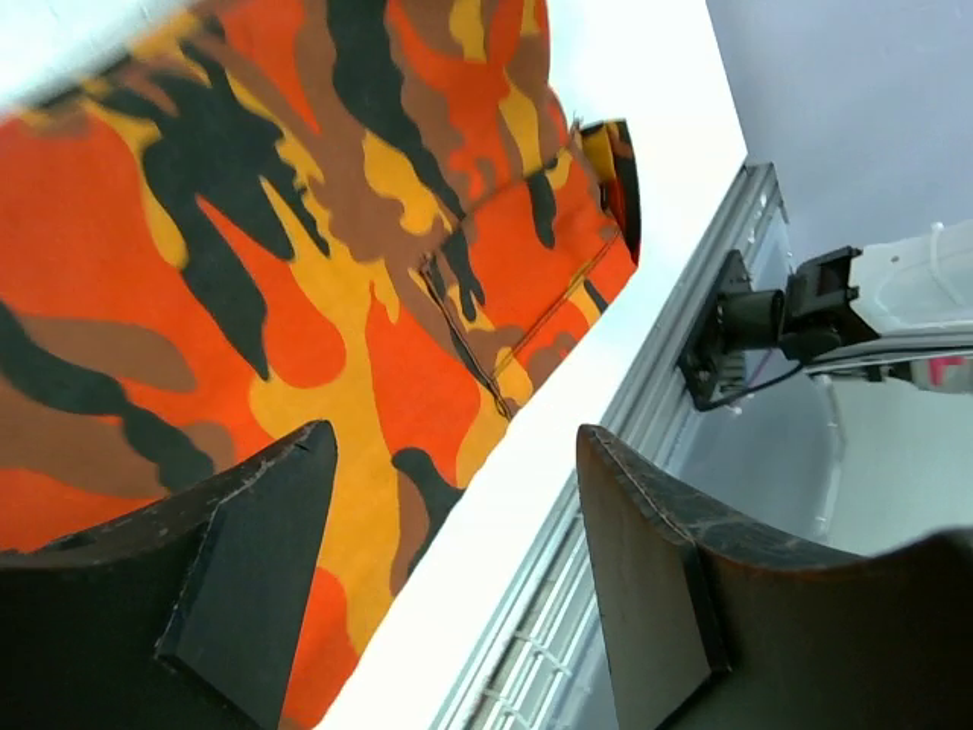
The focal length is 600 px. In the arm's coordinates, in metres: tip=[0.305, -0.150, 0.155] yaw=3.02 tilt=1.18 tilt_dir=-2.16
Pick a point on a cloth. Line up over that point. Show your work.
Cloth: pixel (312, 209)
Spot straight below the gripper: (251, 432)
Offset right in the image ≈ 0.024 m
Offset up in the image ≈ 0.092 m
Image right, in the arm's axes = (cos(yaw), sin(yaw)) = (cos(3.02), sin(3.02)) = (-0.993, 0.121)
Image up, in the arm's axes = (-sin(yaw), cos(yaw)) = (-0.121, -0.993)
Move = offset right · image right + offset up · image up = 0.024 · (-0.993, 0.121) + 0.092 · (-0.121, -0.993) = (-0.035, -0.088) m
New position = tip + move = (0.305, -0.150) + (-0.035, -0.088) = (0.270, -0.238) m
Length of the move = √((-0.035)² + (-0.088)²) = 0.095 m
Lined up before moving (within 0.02 m)? 0.095 ≥ 0.02, so no
